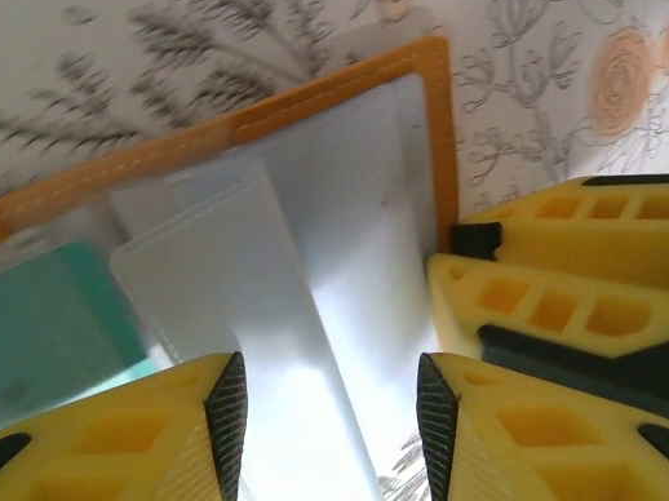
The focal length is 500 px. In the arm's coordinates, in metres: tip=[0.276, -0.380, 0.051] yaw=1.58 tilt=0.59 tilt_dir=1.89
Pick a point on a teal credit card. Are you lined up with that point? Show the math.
Teal credit card: at (39, 336)
Where the gripper would land: (273, 319)
Offset right in the picture ≈ -0.046 m
Offset up in the picture ≈ 0.010 m (measured in the arm's xy plane; from this camera angle, the point appears below the landing spot)
Picture right, in the arm's axes = (cos(yaw), sin(yaw)) = (cos(1.58), sin(1.58)) = (-0.009, 1.000)
Picture up, in the arm's axes = (-sin(yaw), cos(yaw)) = (-1.000, -0.009)
Move = offset right × picture right + offset up × picture up = -0.046 × (-0.009, 1.000) + 0.010 × (-1.000, -0.009) = (-0.010, -0.046) m
Goal = tip + move = (0.276, -0.380) + (-0.010, -0.046) = (0.266, -0.426) m
Distance to move = √((-0.010)² + (-0.046)²) = 0.047 m
Lined up (within 0.02 m)? 0.047 ≥ 0.02, so no
